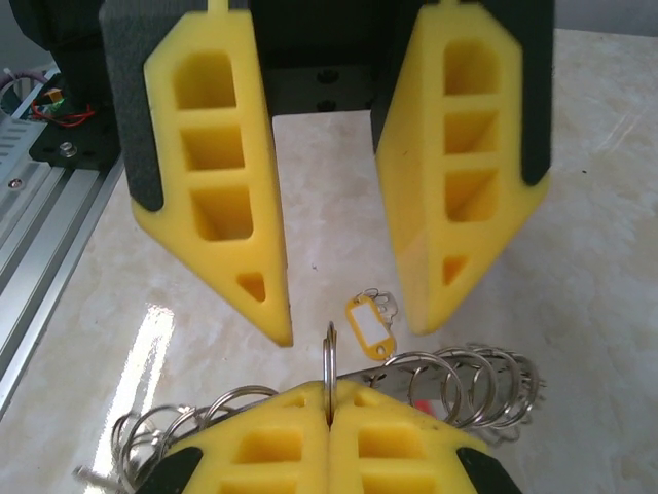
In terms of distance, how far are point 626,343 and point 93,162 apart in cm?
44.9

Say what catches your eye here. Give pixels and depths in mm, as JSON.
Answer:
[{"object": "yellow-tagged key", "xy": [367, 323], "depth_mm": 282}]

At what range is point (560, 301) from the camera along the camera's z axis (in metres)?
0.308

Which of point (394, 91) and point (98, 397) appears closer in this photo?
point (394, 91)

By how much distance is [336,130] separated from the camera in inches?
15.99

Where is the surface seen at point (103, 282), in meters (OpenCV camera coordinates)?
(-0.163, 0.022, 0.290)

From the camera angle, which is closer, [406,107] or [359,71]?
[406,107]

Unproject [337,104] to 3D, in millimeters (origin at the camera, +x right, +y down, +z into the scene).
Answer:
(3, -48, 132)

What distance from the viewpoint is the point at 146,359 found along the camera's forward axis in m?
0.261

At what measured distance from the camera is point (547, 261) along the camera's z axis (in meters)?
0.330

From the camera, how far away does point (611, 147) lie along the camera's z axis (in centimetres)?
42.3

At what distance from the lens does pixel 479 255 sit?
0.079m

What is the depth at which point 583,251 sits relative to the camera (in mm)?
338

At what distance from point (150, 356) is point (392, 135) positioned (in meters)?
0.229

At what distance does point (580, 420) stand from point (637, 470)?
0.124ft

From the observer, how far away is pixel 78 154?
0.351 metres

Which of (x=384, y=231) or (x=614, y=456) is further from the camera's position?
(x=384, y=231)

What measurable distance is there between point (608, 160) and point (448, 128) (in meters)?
0.428
